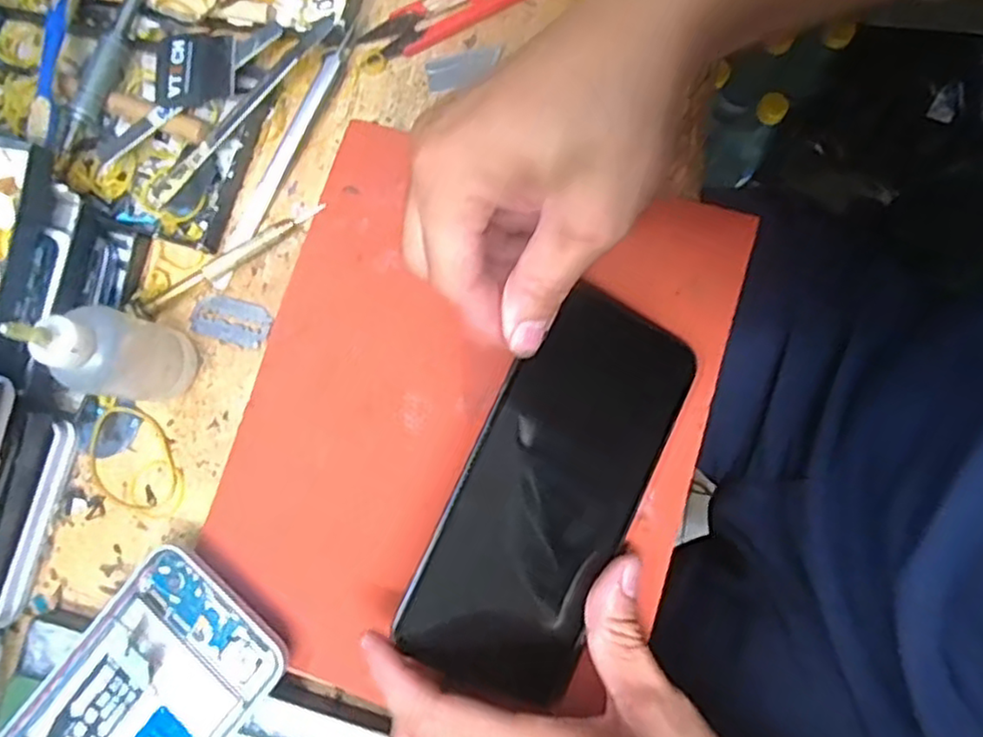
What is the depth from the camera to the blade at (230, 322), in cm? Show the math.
Edges: (191, 312), (269, 333)
Real span across the view: about 4.0 cm
Span in pixels = sqrt((269 - 191)^2 + (333 - 312)^2) = 81 px
Focal length: about 670 px
Depth = focal length * real span / span in pixels = 670 * 4.0 / 81 = 33.1 cm
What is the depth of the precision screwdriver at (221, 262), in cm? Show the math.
Edges: (137, 312), (324, 206)
Real span across the view: about 10.8 cm
Span in pixels = sqrt((324 - 137)^2 + (312 - 206)^2) = 215 px
Depth = focal length * real span / span in pixels = 670 * 10.8 / 215 = 33.7 cm
